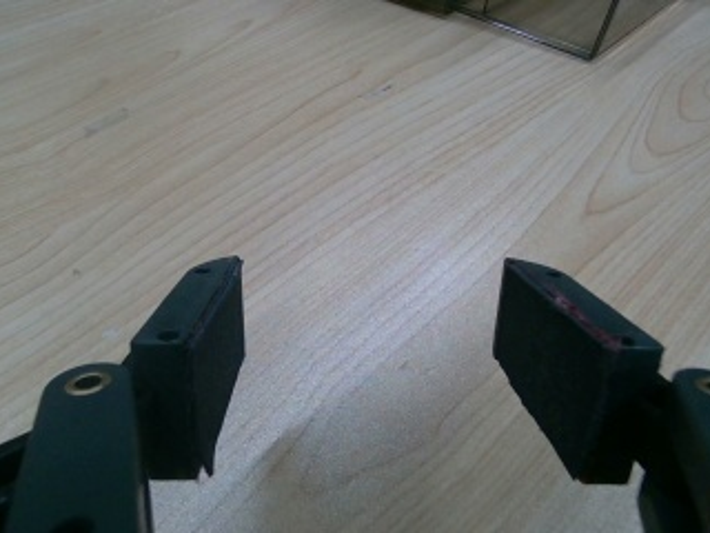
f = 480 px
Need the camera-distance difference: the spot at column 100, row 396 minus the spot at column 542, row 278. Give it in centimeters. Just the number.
-2.9

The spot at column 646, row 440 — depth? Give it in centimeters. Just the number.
6.8

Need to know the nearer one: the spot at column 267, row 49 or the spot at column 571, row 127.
spot at column 571, row 127

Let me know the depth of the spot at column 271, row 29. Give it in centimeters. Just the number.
26.8

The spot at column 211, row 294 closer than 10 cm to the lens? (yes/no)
yes

